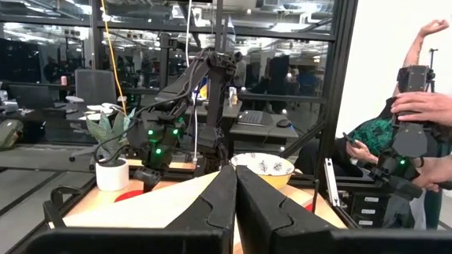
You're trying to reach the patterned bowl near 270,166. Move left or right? right
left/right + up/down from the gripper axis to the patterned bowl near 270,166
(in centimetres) 11.0cm right; 19.3cm down
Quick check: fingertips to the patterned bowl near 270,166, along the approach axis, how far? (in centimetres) roughly 38.0cm
